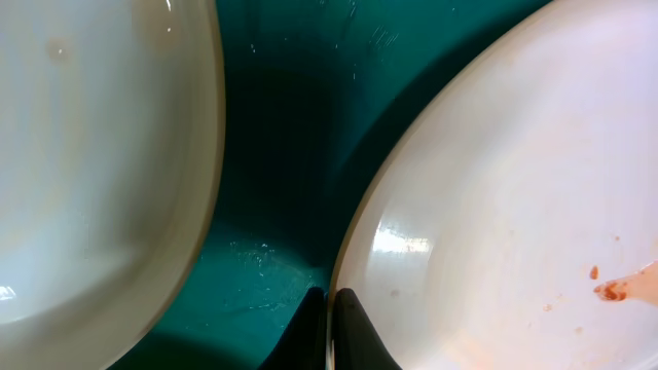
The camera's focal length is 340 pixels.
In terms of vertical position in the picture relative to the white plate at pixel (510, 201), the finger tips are further down.
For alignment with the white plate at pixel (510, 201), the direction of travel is right.
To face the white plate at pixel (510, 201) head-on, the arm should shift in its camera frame up.
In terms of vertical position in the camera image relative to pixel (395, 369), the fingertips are further up.
